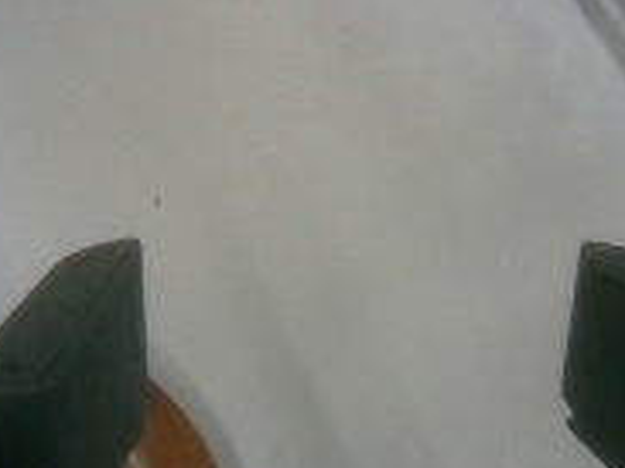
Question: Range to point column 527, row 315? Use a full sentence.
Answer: Point column 527, row 315 is at a depth of 189 mm.

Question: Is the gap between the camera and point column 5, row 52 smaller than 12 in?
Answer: yes

